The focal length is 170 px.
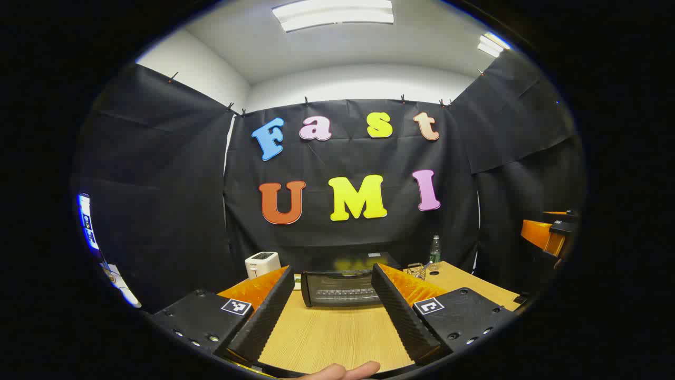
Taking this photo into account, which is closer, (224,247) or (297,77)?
(224,247)

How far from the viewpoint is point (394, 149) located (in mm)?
1004

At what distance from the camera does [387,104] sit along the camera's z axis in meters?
1.07

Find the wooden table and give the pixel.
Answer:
(327, 338)

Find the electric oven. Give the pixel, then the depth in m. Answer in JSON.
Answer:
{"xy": [343, 287], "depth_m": 0.449}

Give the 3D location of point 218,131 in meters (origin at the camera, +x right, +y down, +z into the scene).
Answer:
(-0.803, -0.491, 0.877)

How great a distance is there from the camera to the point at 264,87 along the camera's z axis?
1419 mm

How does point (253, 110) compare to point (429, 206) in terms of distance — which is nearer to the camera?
point (429, 206)

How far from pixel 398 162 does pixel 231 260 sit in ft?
4.21

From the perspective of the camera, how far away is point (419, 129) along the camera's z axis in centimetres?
99.8

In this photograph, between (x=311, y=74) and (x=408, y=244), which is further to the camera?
(x=311, y=74)

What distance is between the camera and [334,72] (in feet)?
4.43

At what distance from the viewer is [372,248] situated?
86.9 centimetres

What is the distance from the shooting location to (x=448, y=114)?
96.5 centimetres

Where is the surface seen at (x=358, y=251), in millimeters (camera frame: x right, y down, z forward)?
(127, 358, 871)

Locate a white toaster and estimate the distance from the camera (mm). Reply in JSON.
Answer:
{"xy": [262, 263], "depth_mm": 598}

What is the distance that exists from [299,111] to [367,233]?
3.448 ft

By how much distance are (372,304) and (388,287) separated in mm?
487

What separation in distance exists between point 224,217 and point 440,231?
4.402ft

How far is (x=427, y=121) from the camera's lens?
1.00m

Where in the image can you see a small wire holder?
(416, 270)

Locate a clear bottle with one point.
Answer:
[434,249]
